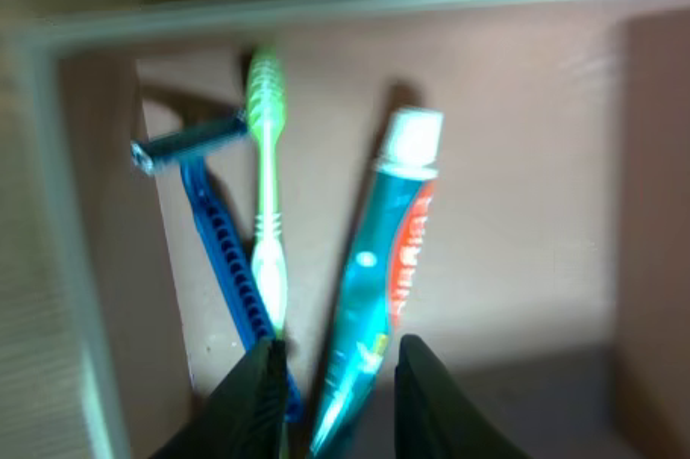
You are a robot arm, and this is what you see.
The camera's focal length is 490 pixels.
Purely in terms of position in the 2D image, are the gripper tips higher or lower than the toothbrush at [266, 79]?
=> Lower
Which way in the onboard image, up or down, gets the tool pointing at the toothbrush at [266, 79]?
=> up
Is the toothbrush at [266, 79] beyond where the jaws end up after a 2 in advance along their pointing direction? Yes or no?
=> Yes
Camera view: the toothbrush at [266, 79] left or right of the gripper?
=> left
